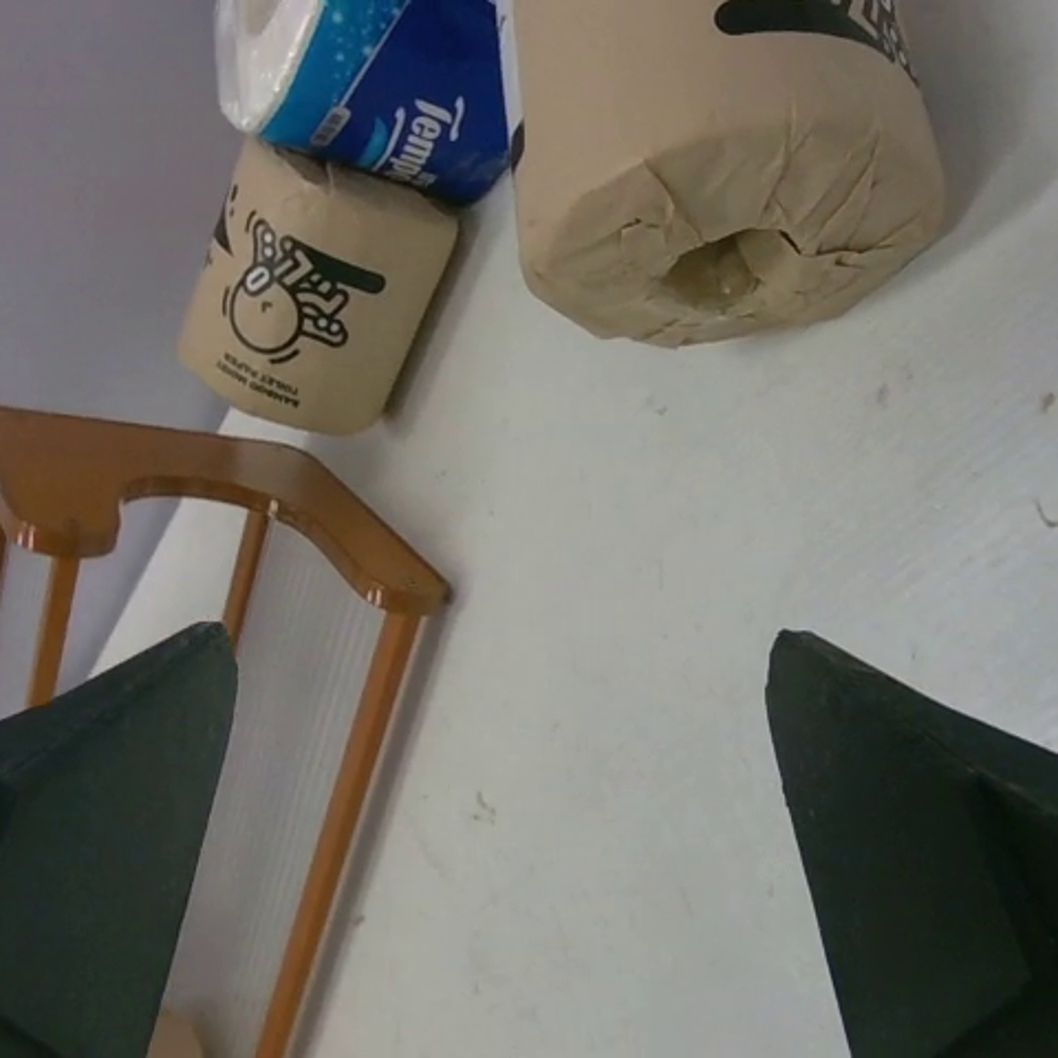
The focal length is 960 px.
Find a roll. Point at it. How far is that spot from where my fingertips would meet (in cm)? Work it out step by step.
Where the fingertips would meet: pixel (500, 645), depth ≈ 14.9 cm
Roll: pixel (730, 197), depth ≈ 21.9 cm
Forward = object depth - fingertip depth = 21.9 - 14.9 = 7.0 cm
Right of the fingertips ≈ 5.1 cm
Down from the fingertips ≈ -9.4 cm
Straight-line distance = sqrt(forward^2 + right^2 + down^2) = sqrt(7.0^2 + 5.1^2 + (-9.4)^2) = 12.8 cm
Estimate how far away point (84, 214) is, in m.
0.513
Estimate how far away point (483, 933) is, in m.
0.398
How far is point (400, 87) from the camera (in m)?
0.367
